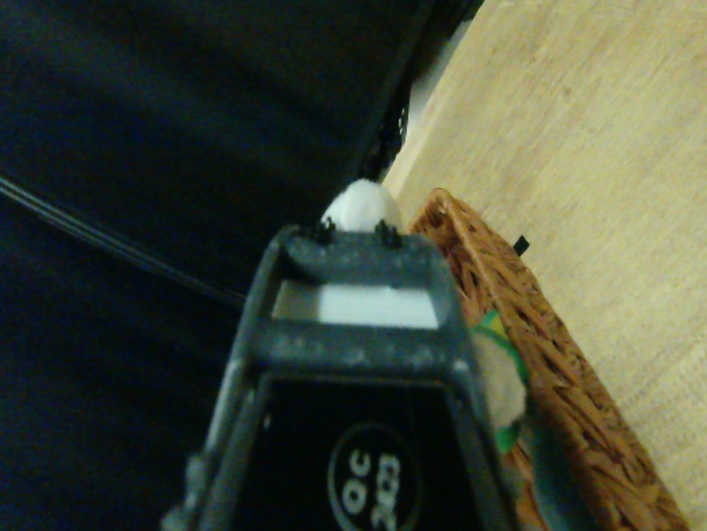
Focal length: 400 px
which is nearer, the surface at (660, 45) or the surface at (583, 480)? Between the surface at (583, 480) and the surface at (660, 45), the nearer to the camera turns out to be the surface at (583, 480).
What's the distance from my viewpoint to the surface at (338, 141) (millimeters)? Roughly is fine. Along the camera's viewing axis, the surface at (338, 141) is 729 mm out.
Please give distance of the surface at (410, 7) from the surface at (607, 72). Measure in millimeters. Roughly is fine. A string stretched from the surface at (410, 7) to the surface at (607, 72) would measure 445 mm.
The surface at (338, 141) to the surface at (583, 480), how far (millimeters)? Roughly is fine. A straight line from the surface at (338, 141) to the surface at (583, 480) would be 659 mm long.
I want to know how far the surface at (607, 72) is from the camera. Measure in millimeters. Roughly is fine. The camera is separated from the surface at (607, 72) by 303 mm.
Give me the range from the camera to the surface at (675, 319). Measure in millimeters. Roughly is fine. Measured from the camera, the surface at (675, 319) is 213 mm away.
